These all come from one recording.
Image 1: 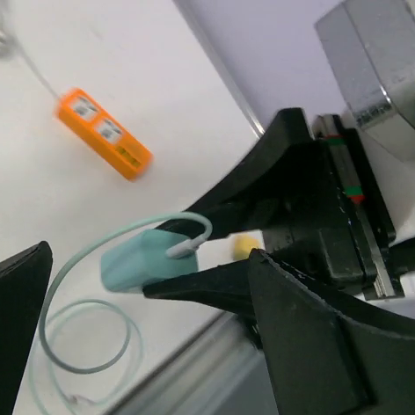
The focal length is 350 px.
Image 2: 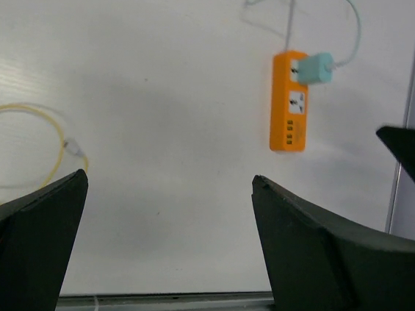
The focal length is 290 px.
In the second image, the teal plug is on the right.
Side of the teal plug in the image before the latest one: left.
